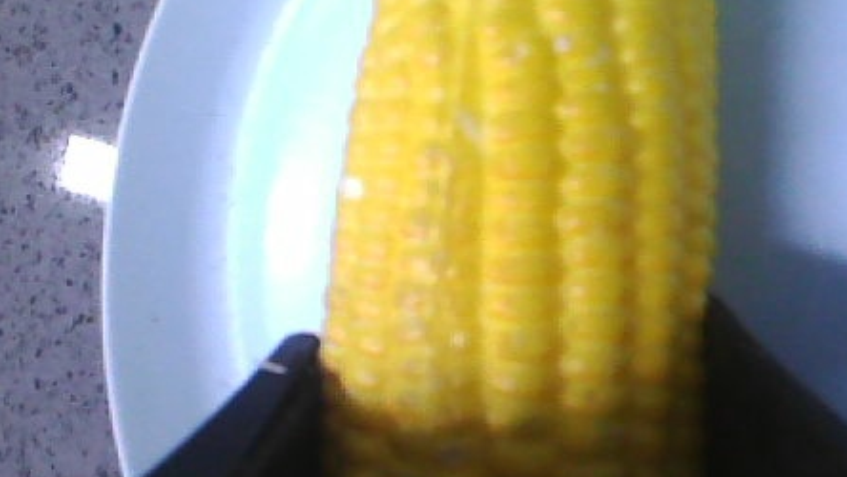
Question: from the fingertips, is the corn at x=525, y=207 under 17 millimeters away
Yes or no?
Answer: No

